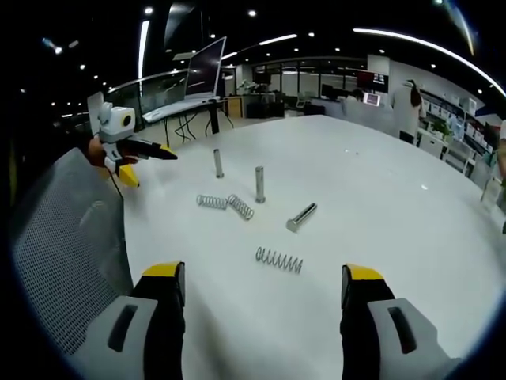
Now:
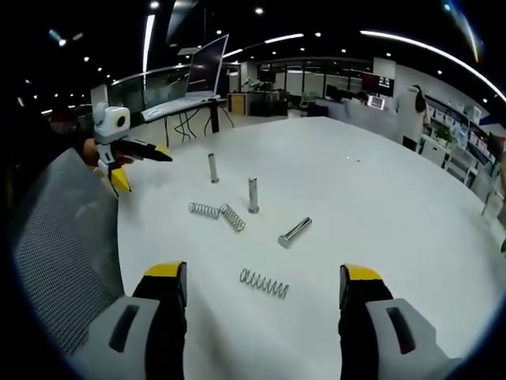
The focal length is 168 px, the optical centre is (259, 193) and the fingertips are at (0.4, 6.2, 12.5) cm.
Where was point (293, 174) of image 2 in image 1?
[295, 167]
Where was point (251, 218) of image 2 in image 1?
[258, 208]
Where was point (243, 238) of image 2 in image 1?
[251, 226]
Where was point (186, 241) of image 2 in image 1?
[194, 233]
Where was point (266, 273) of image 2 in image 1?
[280, 251]
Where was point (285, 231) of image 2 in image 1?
[292, 216]
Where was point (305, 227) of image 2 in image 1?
[311, 212]
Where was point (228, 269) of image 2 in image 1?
[239, 254]
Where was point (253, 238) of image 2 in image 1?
[261, 226]
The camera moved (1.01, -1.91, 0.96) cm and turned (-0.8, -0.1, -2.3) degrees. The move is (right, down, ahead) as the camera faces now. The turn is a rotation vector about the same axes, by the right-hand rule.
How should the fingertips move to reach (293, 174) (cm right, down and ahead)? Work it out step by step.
Same point in image 1: (295, 167)
Lens distortion: small
With the camera's turn undone = (295, 167) rotated by (0.8, 0.1, 2.3) degrees = (296, 166)
Disparity in y = 166 - 174 = -8 px, too small to triangulate
Estimated depth ≈ 35.4 cm
Right of the camera ≈ 7.4 cm
Down from the camera ≈ -4.1 cm
From the fingertips = (right, down, depth) - fingertips = (7.4, -4.1, 35.4) - (0.4, 6.2, 12.5) = (7.0, -10.3, 22.9) cm
Would closing now pinch that exact spot? no
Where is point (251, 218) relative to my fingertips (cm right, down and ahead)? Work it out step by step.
Same point in image 1: (258, 208)
Lens distortion: too large to triangulate
Estimated depth ≈ 24.7 cm
Right of the camera = (x - centre x) * depth / focal length = (251 - 259) * 24.7 / 168 = -1.2 cm
Down from the camera = (y - centre y) * depth / focal length = (218 - 193) * 24.7 / 168 = 3.7 cm
From the fingertips = (right, down, depth) - fingertips = (-1.2, 3.7, 24.7) - (0.4, 6.2, 12.5) = (-1.6, -2.5, 12.2) cm
Would closing now pinch that exact spot? no
